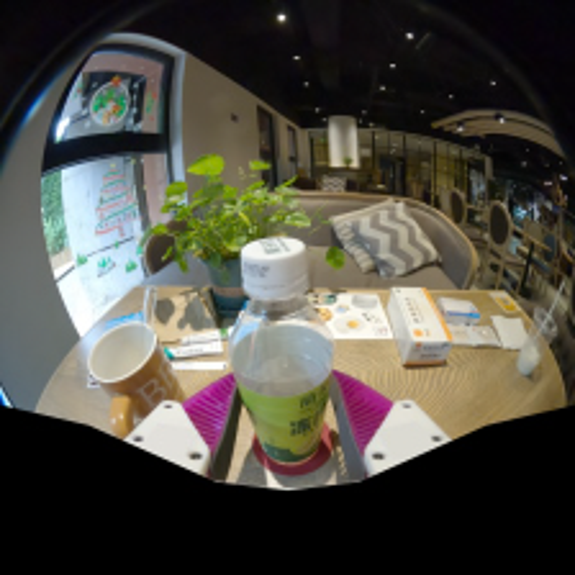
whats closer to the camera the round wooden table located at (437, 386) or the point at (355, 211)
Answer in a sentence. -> The closer one is the round wooden table located at (437, 386).
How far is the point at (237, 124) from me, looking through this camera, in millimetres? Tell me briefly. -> Roughly 2209 mm from the viewpoint.
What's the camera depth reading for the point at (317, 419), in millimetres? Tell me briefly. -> About 134 mm.
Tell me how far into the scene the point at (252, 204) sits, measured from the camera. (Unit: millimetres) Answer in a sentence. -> It's roughly 345 mm from the lens.
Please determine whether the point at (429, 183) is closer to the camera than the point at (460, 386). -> nope
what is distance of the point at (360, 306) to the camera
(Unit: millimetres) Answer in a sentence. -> The depth is 439 mm.
